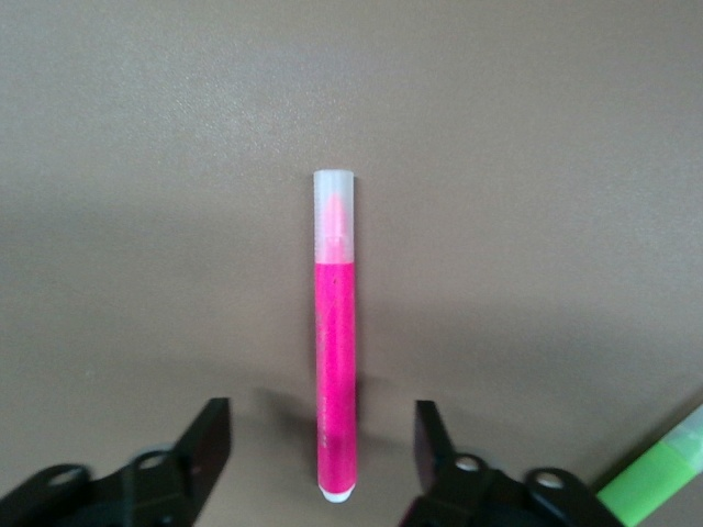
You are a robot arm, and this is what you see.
Suppose the green pen seen at (650, 477) stays put and the magenta pen seen at (335, 351) is blown away from it. Would the magenta pen seen at (335, 351) drift to the right in the photo?
(A) yes
(B) no
B
Would nudging the magenta pen seen at (335, 351) rightward in the camera's view give it more room from the green pen seen at (650, 477)?
(A) no
(B) yes
A
